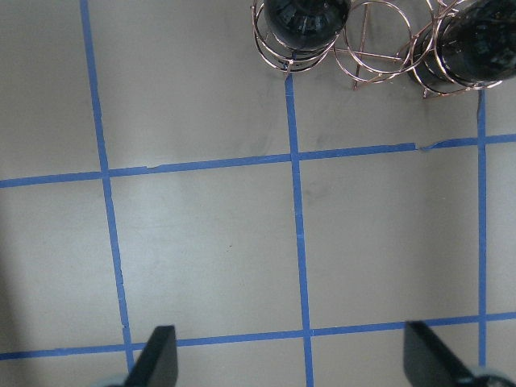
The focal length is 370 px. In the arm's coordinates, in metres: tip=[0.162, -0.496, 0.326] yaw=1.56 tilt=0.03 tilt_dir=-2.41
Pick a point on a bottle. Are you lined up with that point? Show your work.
Bottle: pixel (305, 24)
Spot straight below the gripper: (274, 219)
Error right in the image: about 0.024 m
Error up in the image: about 0.180 m
Image right, in the arm's axes = (cos(yaw), sin(yaw)) = (cos(1.56), sin(1.56)) = (0.011, 1.000)
Image up, in the arm's axes = (-sin(yaw), cos(yaw)) = (-1.000, 0.011)
Move = error right * image right + error up * image up = 0.024 * (0.011, 1.000) + 0.180 * (-1.000, 0.011) = (-0.180, 0.026) m
Target = tip + move = (0.162, -0.496) + (-0.180, 0.026) = (-0.018, -0.470) m
Length of the move = sqrt((-0.180)^2 + 0.026^2) = 0.182 m
Lined up (within 0.02 m)? 0.182 >= 0.02, so no
